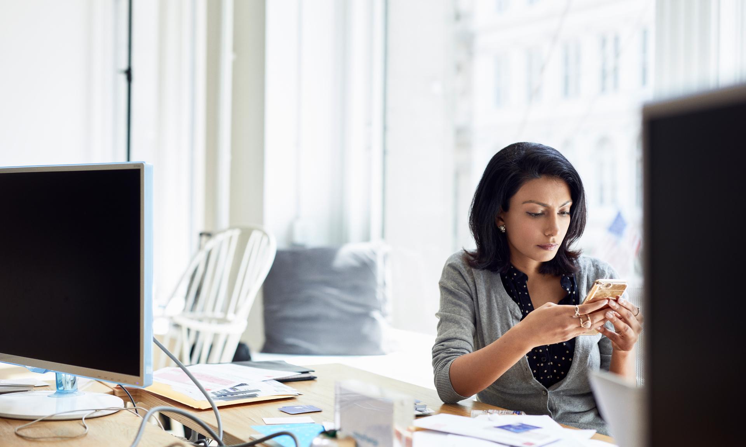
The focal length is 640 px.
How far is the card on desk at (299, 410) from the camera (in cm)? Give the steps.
Opposite edges: (279, 410), (321, 408)
True size ≈ 7.1 cm
Size in pixels = sqrt((321 - 279)^2 + (410 - 408)^2) = 42 px
Distance from the camera = focal length * true size / size in pixels = 640 * 7.1 / 42 = 108.2 cm
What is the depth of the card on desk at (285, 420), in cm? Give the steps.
Opposite edges: (263, 421), (313, 419)
True size ≈ 7.9 cm
Size in pixels = sqrt((313 - 263)^2 + (421 - 419)^2) = 50 px
Distance from the camera = focal length * true size / size in pixels = 640 * 7.9 / 50 = 101.1 cm
